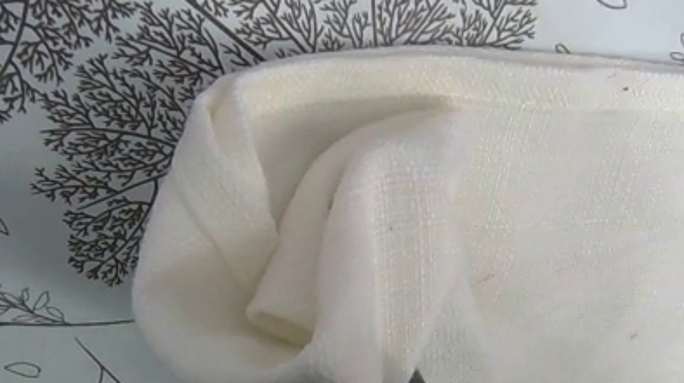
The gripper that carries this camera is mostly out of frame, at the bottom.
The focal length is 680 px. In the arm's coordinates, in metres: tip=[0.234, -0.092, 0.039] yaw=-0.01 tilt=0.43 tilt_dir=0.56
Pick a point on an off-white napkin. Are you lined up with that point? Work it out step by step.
Off-white napkin: at (568, 236)
Spot straight below the gripper: (334, 312)
Error right in the image ≈ 0.064 m
Error up in the image ≈ 0.010 m
Image right, in the arm's axes = (cos(yaw), sin(yaw)) = (cos(-0.01), sin(-0.01)) = (1.000, -0.010)
Image up, in the arm's axes = (-sin(yaw), cos(yaw)) = (0.010, 1.000)
Move = error right × image right + error up × image up = 0.064 × (1.000, -0.010) + 0.010 × (0.010, 1.000) = (0.064, 0.009) m
Goal = tip + move = (0.234, -0.092) + (0.064, 0.009) = (0.298, -0.083) m
Length of the move = √(0.064² + 0.009²) = 0.065 m
Lined up (within 0.02 m)? 0.065 ≥ 0.02, so no
